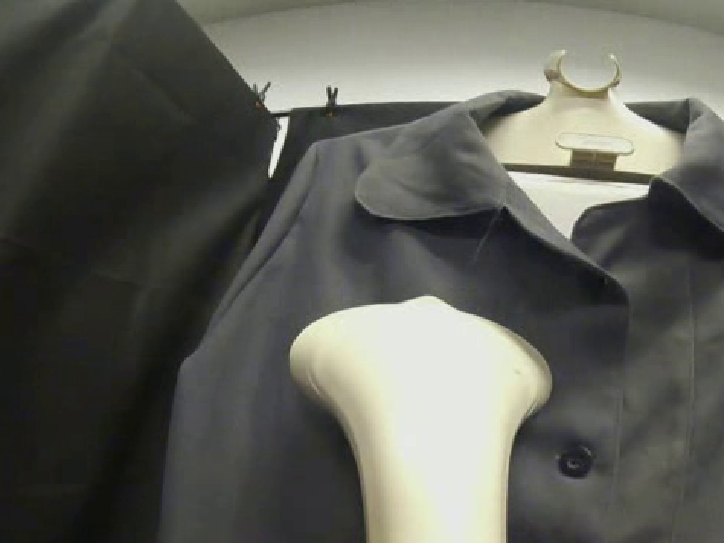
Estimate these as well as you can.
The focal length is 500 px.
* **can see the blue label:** no
* **the point at x=14, y=307 distance to camera:** 59.9 centimeters
* **camera-to-dark grey buttoned shirt at x=703, y=411 distance:** 18.7 centimeters
* **closest between the point at x=672, y=250 and the point at x=124, y=446:** the point at x=672, y=250
